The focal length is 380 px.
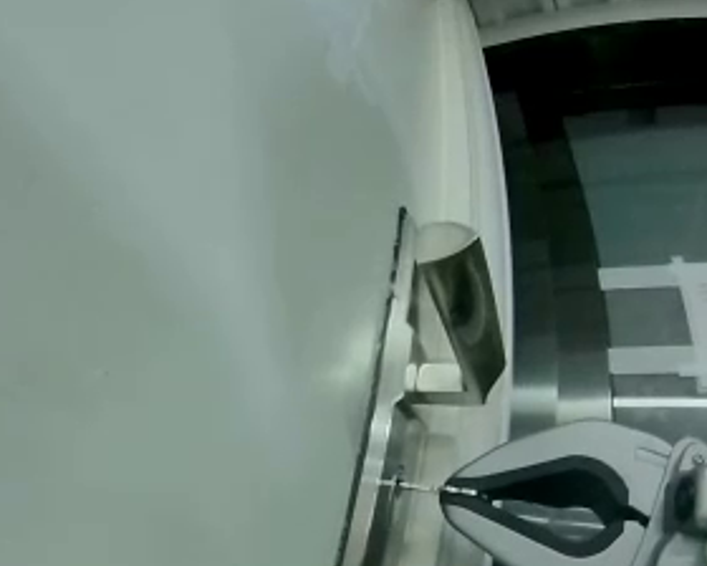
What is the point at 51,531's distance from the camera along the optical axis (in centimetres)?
5.5

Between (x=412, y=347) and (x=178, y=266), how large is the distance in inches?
6.18

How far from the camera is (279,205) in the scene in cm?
16.2

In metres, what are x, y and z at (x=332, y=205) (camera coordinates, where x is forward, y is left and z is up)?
(0.206, 0.011, 0.040)

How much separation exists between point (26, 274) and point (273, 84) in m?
0.144

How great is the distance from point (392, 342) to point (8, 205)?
0.202 meters

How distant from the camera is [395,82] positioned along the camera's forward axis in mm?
353

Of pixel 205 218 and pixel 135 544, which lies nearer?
pixel 135 544

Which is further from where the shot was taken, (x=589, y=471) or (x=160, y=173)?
(x=589, y=471)

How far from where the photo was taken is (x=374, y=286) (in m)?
0.241

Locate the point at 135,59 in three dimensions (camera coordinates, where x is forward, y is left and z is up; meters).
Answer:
(0.106, 0.063, 0.075)

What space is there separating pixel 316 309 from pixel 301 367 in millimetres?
30

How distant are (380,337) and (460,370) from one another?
59mm

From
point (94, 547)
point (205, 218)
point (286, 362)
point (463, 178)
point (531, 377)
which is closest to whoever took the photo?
point (94, 547)

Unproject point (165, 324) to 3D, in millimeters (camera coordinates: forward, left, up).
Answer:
(100, 53, -10)

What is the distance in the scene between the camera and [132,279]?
0.093 m

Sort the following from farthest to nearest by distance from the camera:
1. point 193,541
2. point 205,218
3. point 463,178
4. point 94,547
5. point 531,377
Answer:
point 531,377, point 463,178, point 205,218, point 193,541, point 94,547

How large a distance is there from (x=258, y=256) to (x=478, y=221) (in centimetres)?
32.6

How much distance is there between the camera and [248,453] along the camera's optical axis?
121 mm

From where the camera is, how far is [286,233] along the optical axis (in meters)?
0.164

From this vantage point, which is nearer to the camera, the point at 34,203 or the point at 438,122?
the point at 34,203

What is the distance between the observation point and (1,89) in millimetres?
68

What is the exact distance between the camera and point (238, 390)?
0.122 metres
